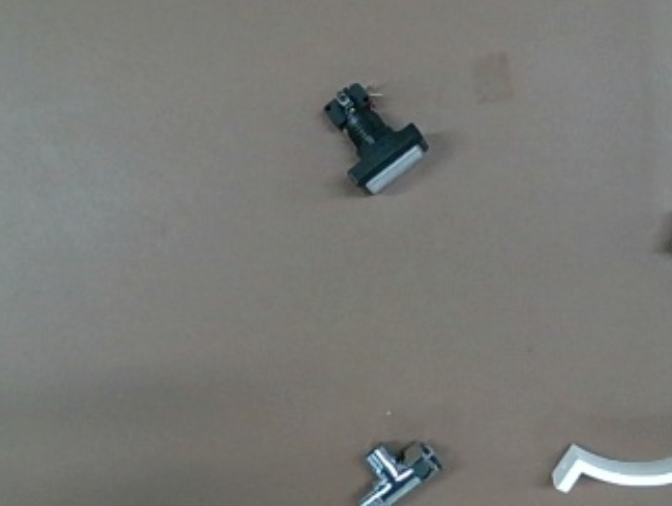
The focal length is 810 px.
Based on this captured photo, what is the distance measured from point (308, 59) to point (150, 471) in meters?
0.29

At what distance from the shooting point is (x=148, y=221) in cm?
54.3

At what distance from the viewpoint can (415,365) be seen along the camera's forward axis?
0.52 meters

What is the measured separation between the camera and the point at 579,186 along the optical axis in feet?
1.65

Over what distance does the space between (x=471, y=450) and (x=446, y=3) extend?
28.5 centimetres

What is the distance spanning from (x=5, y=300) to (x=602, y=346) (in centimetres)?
40.0

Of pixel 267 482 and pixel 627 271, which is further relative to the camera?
pixel 267 482

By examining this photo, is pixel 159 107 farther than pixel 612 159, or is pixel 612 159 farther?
pixel 159 107

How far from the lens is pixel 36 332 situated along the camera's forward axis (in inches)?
21.92

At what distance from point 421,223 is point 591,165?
113 millimetres

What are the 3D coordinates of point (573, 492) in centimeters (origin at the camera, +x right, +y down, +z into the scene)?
(15.4, 15.5, 50.7)

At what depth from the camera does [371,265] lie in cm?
52.2

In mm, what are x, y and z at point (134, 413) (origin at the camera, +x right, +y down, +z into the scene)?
(-136, 109, 548)

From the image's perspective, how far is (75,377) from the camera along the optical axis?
0.55m

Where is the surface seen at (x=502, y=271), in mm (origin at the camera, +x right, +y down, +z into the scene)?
(107, 12, 510)

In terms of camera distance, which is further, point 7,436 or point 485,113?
point 7,436

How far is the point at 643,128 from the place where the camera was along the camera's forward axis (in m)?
0.50

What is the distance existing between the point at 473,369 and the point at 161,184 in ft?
0.78

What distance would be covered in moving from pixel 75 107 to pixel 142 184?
68 millimetres

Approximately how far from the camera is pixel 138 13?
1.771 ft

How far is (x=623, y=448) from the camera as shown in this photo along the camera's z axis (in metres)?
0.50
